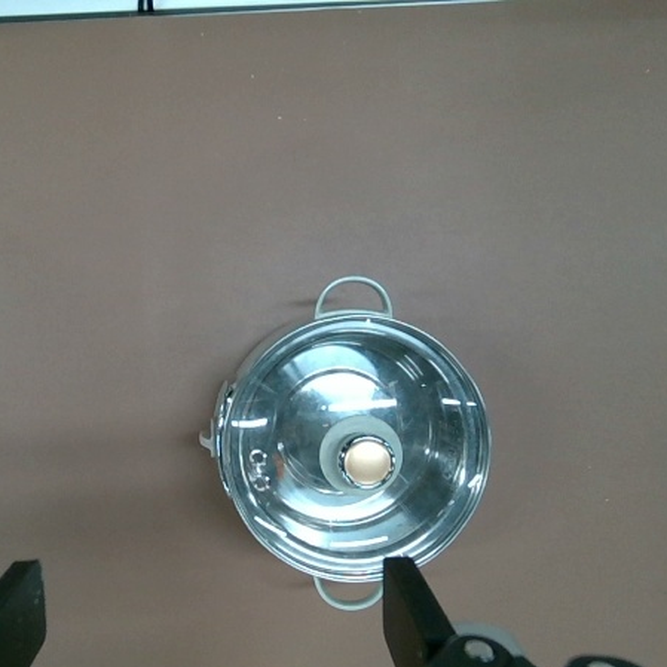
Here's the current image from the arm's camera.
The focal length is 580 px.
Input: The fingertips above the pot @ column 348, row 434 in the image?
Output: no
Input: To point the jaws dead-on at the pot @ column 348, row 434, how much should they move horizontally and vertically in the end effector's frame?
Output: 94 millimeters right, 40 millimeters down
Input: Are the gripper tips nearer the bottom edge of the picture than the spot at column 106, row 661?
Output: no
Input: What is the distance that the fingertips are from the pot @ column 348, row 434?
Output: 328 millimeters
